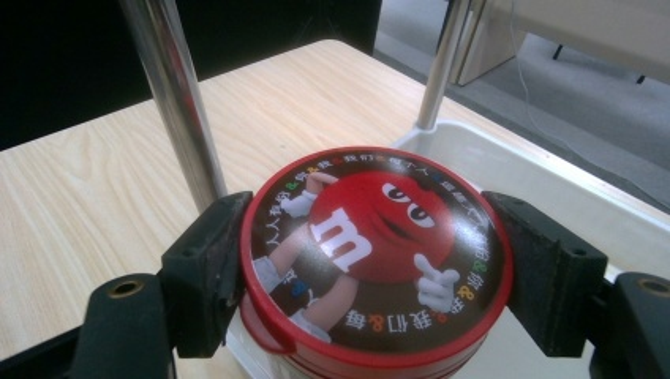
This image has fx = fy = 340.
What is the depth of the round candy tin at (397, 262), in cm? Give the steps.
Actual span ≈ 6.3 cm
Edges: (242, 262), (511, 262)
Span in pixels = 511 − 242 = 269 px
Distance = focal length × actual span ÷ span in pixels = 340 × 6.3 ÷ 269 = 8.0 cm
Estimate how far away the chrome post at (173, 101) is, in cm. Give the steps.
Actual span ≈ 1.3 cm
Edges: (158, 107), (200, 92)
Span in pixels = √((200 − 158)² + (107 − 92)²) = 45 px
Distance = focal length × actual span ÷ span in pixels = 340 × 1.3 ÷ 45 = 9.8 cm
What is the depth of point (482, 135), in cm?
24.1
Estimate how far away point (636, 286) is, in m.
0.062
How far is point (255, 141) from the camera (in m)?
0.340
